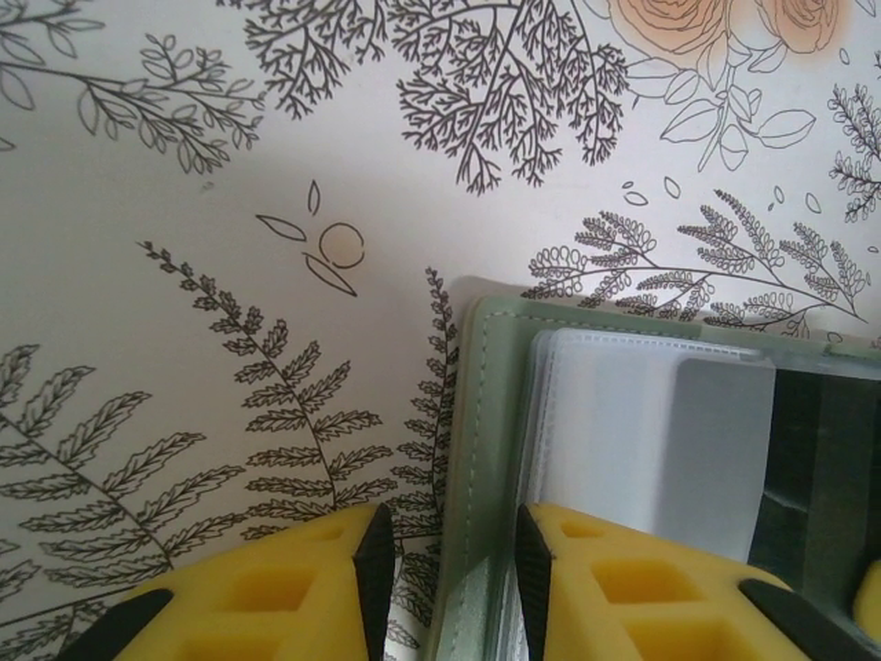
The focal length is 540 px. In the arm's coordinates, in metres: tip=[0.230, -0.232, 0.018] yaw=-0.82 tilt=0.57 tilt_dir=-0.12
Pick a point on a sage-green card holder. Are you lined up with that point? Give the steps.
Sage-green card holder: at (823, 378)
Going straight down, the gripper lands at: (449, 522)
Offset right in the picture ≈ 0.102 m
Offset up in the picture ≈ 0.017 m
Picture right, in the arm's axes = (cos(yaw), sin(yaw)) = (cos(-0.82), sin(-0.82)) = (0.682, -0.731)
Picture up, in the arm's axes = (-sin(yaw), cos(yaw)) = (0.731, 0.682)
Move = offset right × picture right + offset up × picture up = 0.102 × (0.682, -0.731) + 0.017 × (0.731, 0.682) = (0.082, -0.063) m
Target = tip + move = (0.230, -0.232) + (0.082, -0.063) = (0.312, -0.295) m
Distance to move = √(0.082² + (-0.063)²) = 0.103 m
Lined up (within 0.02 m)? 0.103 ≥ 0.02, so no
